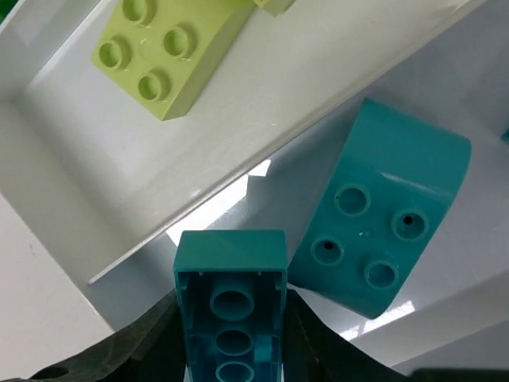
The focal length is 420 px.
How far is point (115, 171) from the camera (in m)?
0.173
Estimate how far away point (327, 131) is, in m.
0.145
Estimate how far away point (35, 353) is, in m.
0.228
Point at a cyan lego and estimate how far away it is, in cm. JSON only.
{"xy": [398, 174], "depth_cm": 10.7}
